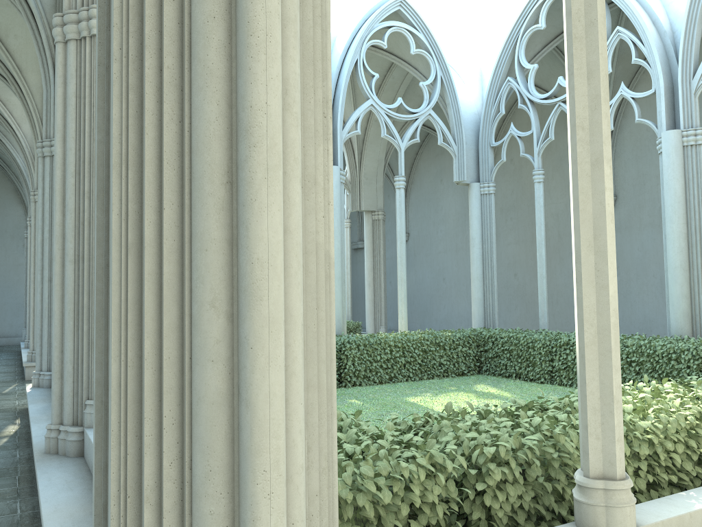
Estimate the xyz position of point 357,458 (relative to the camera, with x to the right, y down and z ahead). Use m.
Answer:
(0.03, 0.84, 2.62)

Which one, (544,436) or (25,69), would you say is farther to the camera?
(25,69)

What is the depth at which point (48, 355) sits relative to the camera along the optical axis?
9.02m

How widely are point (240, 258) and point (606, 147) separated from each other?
1806 mm

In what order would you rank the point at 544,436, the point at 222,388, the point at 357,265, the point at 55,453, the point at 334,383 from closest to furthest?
the point at 222,388, the point at 334,383, the point at 544,436, the point at 55,453, the point at 357,265

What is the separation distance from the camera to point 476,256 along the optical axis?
13.2 meters

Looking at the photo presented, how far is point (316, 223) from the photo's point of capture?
1.94 m

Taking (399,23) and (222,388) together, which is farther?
(399,23)

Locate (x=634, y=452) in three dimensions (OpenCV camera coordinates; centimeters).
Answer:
(155, 103, 332)

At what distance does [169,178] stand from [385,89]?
50.0ft

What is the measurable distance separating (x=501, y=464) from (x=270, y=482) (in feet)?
5.29

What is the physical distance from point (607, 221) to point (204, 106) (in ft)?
5.91

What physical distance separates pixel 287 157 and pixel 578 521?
2009 millimetres

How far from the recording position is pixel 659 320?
46.7 ft

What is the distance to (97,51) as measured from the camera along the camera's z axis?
2134mm

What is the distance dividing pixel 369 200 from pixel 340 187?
18.3 feet

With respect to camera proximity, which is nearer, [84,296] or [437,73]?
[84,296]

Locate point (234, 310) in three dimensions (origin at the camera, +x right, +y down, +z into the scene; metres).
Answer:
(-0.32, 0.13, 1.66)

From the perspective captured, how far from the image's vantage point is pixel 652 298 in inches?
566

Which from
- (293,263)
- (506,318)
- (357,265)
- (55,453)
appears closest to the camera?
(293,263)

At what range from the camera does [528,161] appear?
1794cm

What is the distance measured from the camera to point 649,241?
570 inches

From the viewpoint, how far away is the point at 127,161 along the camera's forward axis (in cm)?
173
